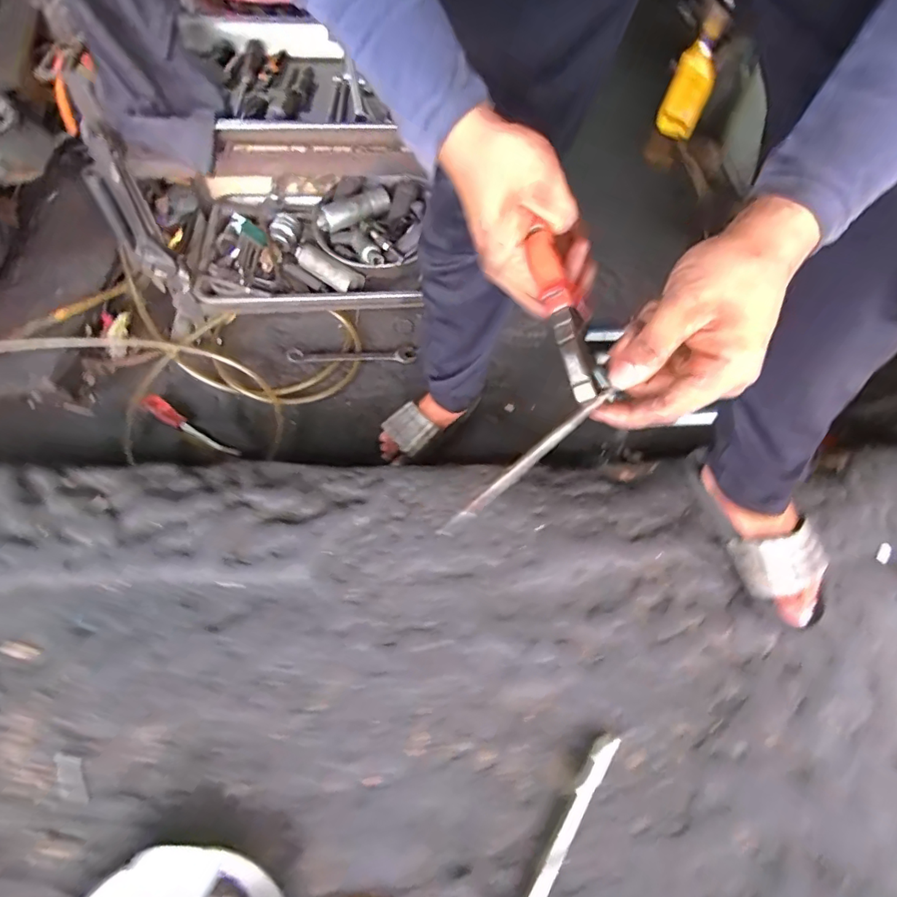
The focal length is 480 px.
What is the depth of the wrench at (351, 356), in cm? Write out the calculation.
Edge pixels: (285, 355), (416, 355)
Physical span parallel to the image plane: about 27.9 cm
Apparent span = 416 - 285 = 131 px
Depth = focal length * physical span / apparent span = 480 * 27.9 / 131 = 102.2 cm
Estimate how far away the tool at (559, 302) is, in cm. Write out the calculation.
Edge pixels: (533, 227), (593, 399)
Physical span parallel to the image plane: about 11.6 cm
Apparent span = sqrt((593 - 533)^2 + (399 - 227)^2) = 182 px
Depth = focal length * physical span / apparent span = 480 * 11.6 / 182 = 30.6 cm
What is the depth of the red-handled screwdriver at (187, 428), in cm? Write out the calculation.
Edge pixels: (146, 396), (234, 457)
Physical span parallel to the image plane: about 20.3 cm
Apparent span = sqrt((234 - 146)^2 + (457 - 396)^2) = 107 px
Depth = focal length * physical span / apparent span = 480 * 20.3 / 107 = 91.1 cm
